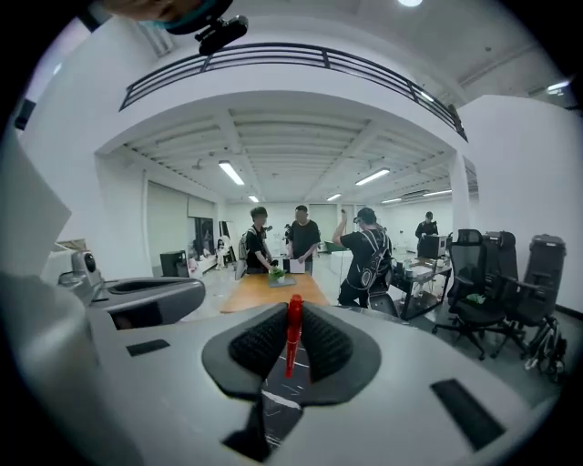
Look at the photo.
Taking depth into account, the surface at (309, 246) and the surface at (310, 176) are 8.8 feet apart.
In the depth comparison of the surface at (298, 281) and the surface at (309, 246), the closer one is the surface at (298, 281).
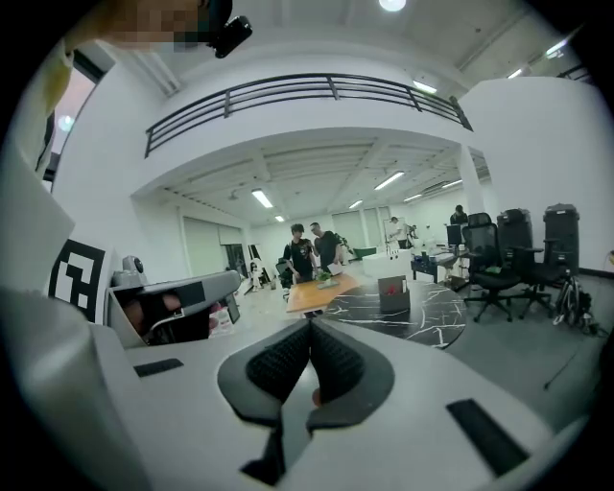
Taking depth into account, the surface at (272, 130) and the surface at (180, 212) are 8.9 feet apart.
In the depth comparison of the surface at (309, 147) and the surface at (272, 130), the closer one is the surface at (272, 130).
